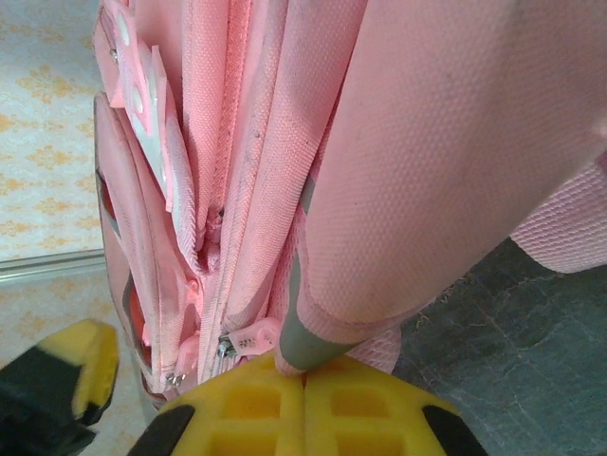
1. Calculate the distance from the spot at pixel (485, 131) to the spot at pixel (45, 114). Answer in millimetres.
579 millimetres
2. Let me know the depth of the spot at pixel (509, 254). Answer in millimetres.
129 millimetres
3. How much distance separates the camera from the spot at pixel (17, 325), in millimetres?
735 millimetres
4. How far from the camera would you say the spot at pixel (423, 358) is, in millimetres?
164 millimetres
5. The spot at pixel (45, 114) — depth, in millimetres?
479 millimetres
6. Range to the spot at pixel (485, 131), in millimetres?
51 millimetres
